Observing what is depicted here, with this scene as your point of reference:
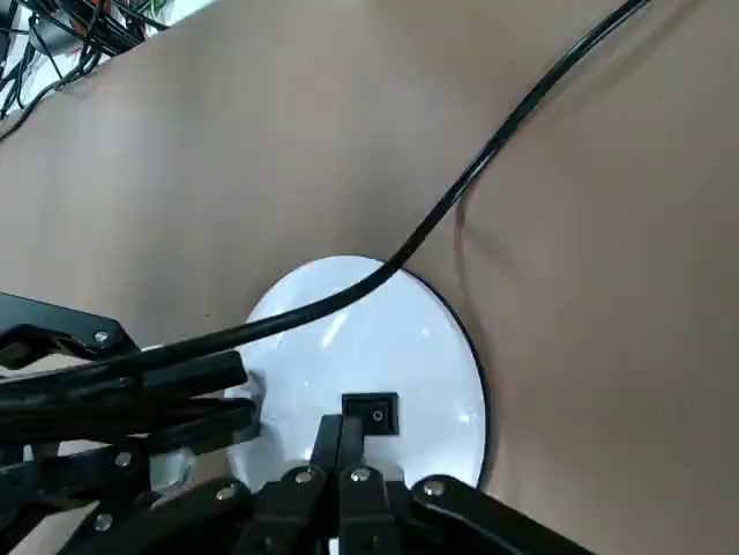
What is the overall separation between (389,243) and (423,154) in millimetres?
43

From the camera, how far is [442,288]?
18.6 cm

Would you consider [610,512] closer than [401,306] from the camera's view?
Yes

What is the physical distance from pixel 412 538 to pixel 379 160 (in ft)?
0.54

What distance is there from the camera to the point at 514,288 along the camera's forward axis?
0.17 meters

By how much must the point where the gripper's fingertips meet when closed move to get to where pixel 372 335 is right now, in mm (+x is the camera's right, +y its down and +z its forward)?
(9, -31, 32)

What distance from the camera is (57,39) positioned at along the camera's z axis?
1.494 feet

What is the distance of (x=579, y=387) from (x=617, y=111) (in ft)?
0.33

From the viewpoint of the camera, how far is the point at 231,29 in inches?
12.14

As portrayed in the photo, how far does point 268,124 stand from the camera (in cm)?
26.8

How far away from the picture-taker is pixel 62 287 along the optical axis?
1.261 feet

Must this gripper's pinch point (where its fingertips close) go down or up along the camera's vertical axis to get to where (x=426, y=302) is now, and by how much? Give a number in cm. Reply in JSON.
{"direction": "up", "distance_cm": 4.6}

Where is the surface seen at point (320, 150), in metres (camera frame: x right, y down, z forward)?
(-0.027, -0.069, 0.239)

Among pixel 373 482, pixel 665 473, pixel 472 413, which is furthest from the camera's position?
pixel 472 413

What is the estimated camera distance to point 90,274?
1.181 ft

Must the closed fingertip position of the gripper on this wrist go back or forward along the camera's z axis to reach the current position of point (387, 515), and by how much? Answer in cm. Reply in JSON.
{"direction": "back", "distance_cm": 6.9}

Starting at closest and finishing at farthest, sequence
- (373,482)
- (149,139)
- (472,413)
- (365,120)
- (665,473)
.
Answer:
(373,482), (665,473), (472,413), (365,120), (149,139)

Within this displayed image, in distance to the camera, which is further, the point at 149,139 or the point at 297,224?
the point at 149,139

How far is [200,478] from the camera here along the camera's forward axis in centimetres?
24.5

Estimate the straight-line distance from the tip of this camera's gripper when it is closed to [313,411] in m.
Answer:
0.04

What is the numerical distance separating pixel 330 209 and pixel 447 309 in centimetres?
8.5

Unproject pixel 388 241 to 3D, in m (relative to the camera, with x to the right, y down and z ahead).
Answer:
(0.008, -0.018, 0.204)

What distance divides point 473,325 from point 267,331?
0.08m

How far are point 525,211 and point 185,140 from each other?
25.0cm

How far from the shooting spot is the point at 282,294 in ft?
0.73

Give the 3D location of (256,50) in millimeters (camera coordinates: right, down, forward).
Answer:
(-74, -148, 288)

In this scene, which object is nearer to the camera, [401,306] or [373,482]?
[373,482]
